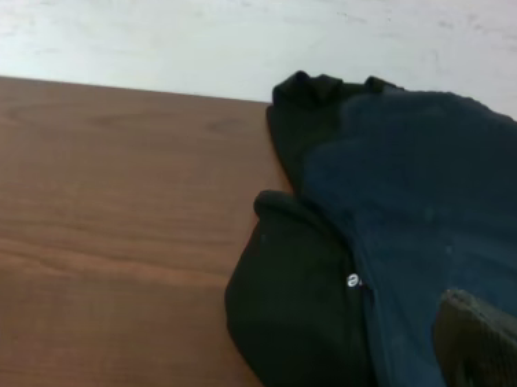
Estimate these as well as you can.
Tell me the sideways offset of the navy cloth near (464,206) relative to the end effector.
Right: 182 mm
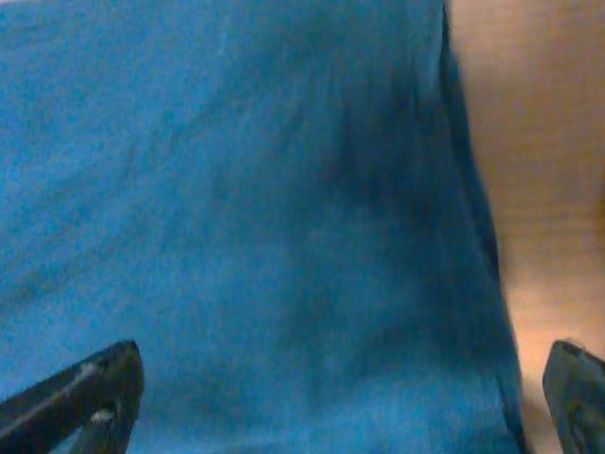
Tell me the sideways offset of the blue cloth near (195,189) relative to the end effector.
Left: 67 mm
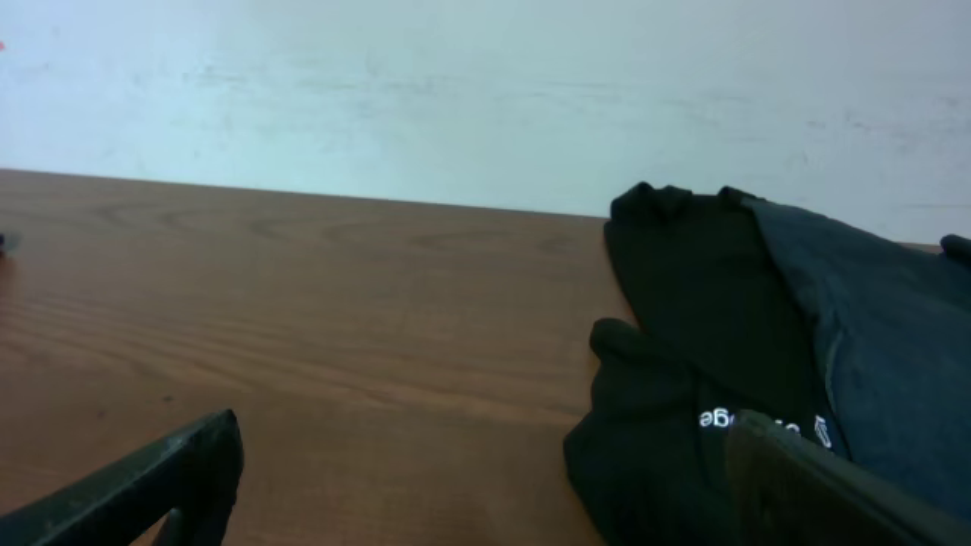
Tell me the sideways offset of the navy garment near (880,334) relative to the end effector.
Right: 239 mm
